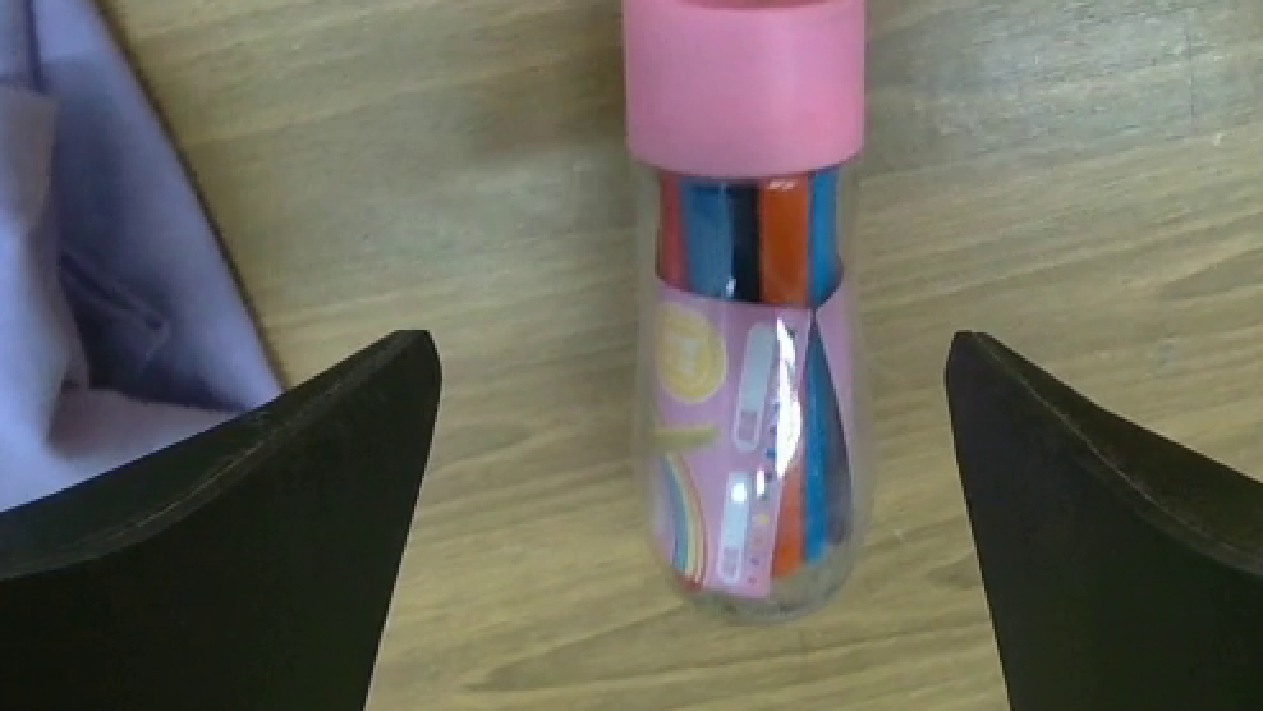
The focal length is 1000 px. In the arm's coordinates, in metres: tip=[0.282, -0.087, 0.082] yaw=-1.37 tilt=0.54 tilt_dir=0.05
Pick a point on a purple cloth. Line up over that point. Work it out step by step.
Purple cloth: at (14, 88)
Going straight down, the gripper lands at: (681, 275)
Error right in the picture ~ -0.108 m
Error up in the picture ~ 0.036 m
Picture right, in the arm's axes = (cos(yaw), sin(yaw)) = (cos(-1.37), sin(-1.37)) = (0.199, -0.980)
Picture up, in the arm's axes = (-sin(yaw), cos(yaw)) = (0.980, 0.199)
Move = error right * picture right + error up * picture up = -0.108 * (0.199, -0.980) + 0.036 * (0.980, 0.199) = (0.014, 0.113) m
Target = tip + move = (0.282, -0.087) + (0.014, 0.113) = (0.296, 0.026) m
Distance to move = sqrt(0.014**2 + 0.113**2) = 0.114 m
Lined up before the move (within 0.02 m)? 0.114 >= 0.02, so no
